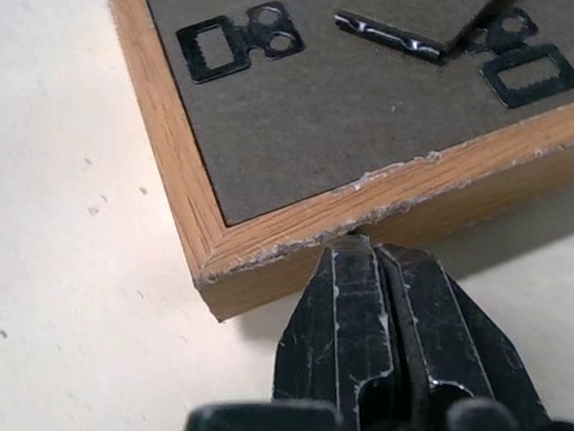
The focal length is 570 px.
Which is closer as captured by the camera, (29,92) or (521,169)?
(521,169)

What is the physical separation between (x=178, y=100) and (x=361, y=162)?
47 millimetres

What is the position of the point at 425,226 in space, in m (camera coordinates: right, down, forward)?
(0.031, 0.003, 0.125)

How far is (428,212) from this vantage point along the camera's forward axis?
11.8 centimetres

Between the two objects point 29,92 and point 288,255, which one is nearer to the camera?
point 288,255

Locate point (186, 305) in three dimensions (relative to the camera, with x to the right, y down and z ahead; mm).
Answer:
(-24, 22, 136)

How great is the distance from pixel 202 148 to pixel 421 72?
53mm

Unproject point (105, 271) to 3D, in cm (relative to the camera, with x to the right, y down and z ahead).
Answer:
(-4.5, 1.4, 14.4)

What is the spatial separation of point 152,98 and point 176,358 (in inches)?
2.38

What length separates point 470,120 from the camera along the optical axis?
0.397 ft

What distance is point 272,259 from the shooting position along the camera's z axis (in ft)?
0.399

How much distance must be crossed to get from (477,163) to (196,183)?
60 millimetres

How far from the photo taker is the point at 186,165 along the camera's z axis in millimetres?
129

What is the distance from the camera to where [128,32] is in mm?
148

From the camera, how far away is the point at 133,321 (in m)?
0.136

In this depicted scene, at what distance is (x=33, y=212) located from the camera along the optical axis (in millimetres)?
157

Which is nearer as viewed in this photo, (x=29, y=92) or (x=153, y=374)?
(x=153, y=374)

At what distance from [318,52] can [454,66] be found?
0.107 ft

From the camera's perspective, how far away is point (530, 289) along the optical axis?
0.128 m

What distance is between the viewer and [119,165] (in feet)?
0.536
